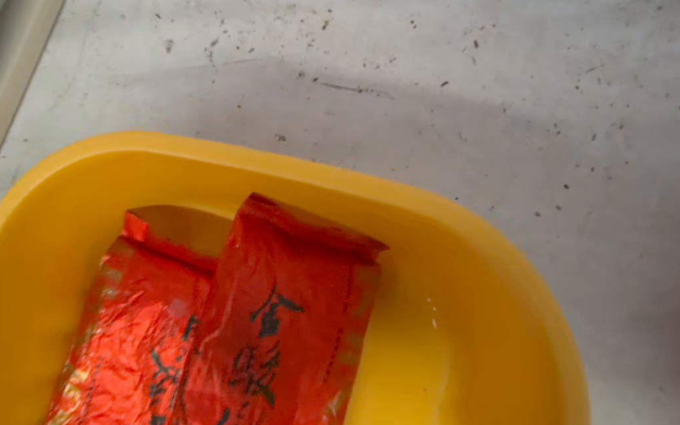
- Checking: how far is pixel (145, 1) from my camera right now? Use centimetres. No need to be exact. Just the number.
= 19
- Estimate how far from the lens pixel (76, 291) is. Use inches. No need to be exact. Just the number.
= 6
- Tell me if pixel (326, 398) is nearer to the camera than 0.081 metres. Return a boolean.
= False
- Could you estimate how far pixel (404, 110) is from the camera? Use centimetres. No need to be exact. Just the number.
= 19
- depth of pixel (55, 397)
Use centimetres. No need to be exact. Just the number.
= 14
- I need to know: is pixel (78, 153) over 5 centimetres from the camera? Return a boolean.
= True
